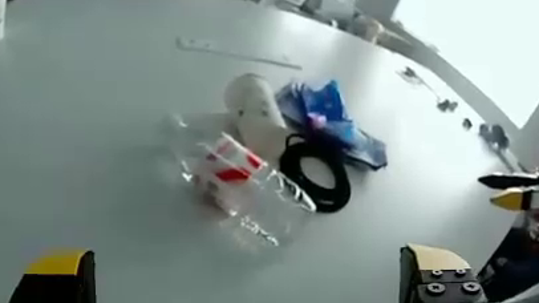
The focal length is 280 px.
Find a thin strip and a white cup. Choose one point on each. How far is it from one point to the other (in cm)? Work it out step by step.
Thin strip: at (236, 52), depth ≈ 59.3 cm
White cup: at (255, 105), depth ≈ 33.5 cm
Difference in the image plane ≈ 14.4 cm
Depth difference = 59.3 − 33.5 = 25.8 cm
Total distance = √(difference in the image plane² + depth difference²) = √(14.4² + 25.8²) = 29.5 cm
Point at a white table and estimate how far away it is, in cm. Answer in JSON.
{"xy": [25, 152], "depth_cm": 23.3}
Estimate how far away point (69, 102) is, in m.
0.31
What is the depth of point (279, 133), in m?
0.33
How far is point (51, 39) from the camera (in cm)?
40.9
